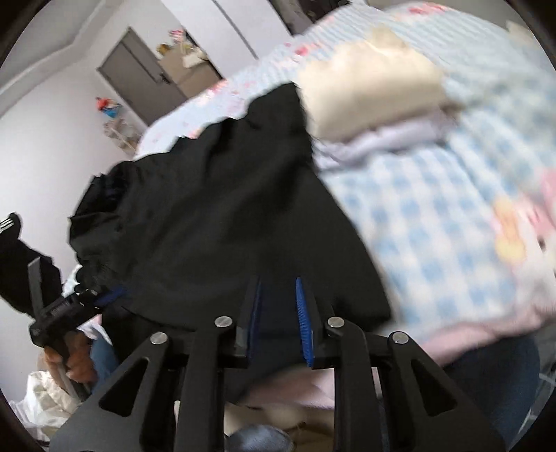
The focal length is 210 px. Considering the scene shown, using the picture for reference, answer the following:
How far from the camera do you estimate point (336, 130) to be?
0.210m

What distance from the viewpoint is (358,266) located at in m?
0.161

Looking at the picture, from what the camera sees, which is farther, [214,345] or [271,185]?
[271,185]

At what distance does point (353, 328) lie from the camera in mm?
74

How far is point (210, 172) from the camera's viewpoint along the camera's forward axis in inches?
13.95

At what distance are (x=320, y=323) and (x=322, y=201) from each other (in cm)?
15.2

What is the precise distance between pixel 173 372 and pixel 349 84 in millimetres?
257

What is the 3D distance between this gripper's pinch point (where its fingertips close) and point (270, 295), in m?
0.053

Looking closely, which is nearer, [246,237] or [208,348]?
[208,348]

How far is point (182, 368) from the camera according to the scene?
0.067 m

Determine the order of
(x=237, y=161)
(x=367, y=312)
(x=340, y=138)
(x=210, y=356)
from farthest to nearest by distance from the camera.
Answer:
(x=237, y=161)
(x=340, y=138)
(x=367, y=312)
(x=210, y=356)

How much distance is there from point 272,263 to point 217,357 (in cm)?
14.0

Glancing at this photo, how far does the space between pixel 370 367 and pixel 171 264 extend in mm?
278

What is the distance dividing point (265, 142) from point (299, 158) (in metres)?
0.103

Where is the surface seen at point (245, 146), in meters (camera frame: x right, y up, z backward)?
(-0.058, 0.148, -0.358)

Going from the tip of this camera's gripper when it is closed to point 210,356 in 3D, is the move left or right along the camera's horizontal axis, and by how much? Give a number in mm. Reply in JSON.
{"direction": "left", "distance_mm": 23}

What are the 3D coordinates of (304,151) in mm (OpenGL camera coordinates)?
(35, 103, -266)

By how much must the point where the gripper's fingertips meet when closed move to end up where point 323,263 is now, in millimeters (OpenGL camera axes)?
(37, 9, -50)

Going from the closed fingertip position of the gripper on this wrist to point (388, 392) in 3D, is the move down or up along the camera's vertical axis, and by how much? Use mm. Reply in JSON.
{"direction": "down", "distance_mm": 20}

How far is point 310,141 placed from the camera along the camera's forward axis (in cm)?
28.2

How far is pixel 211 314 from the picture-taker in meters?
0.194

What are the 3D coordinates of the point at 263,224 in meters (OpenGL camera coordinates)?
(-0.015, 0.006, -0.230)

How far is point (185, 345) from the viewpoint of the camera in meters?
0.069

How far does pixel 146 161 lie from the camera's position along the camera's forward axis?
0.589 m

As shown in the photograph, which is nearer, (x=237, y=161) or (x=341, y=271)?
(x=341, y=271)

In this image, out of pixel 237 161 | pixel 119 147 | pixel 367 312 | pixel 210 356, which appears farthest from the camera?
pixel 119 147

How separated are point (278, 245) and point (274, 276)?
3.3cm
